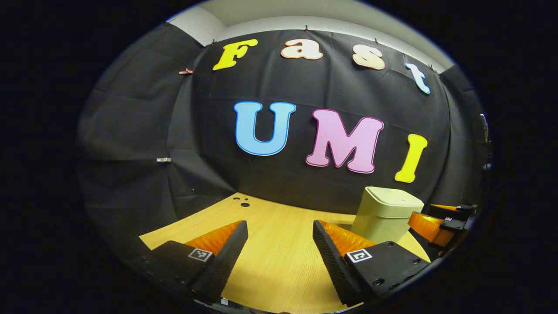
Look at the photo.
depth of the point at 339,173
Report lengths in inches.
The depth is 26.3 in.
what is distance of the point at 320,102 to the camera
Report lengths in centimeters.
I'd say 63.5 cm.
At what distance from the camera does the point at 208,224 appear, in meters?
Around 0.504 m.
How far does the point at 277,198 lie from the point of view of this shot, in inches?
The point at 277,198 sits about 32.4 in away.
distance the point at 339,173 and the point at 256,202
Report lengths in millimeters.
Just about 530 mm.
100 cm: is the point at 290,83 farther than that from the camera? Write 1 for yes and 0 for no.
0
